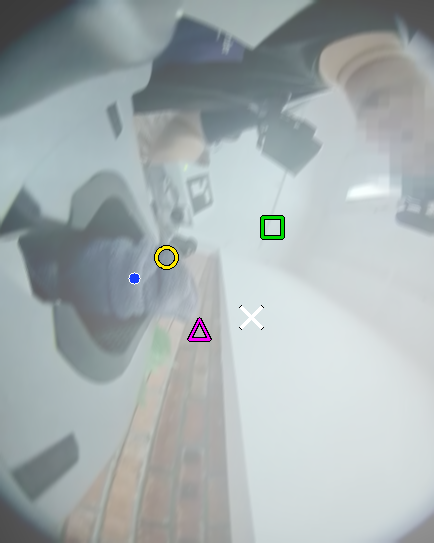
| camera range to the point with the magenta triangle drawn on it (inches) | 24 |
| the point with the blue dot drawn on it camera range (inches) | 3 |
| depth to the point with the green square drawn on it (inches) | 96 |
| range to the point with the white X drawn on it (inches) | 21 |
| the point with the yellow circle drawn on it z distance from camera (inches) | 3 |
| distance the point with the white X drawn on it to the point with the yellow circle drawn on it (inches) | 21 |
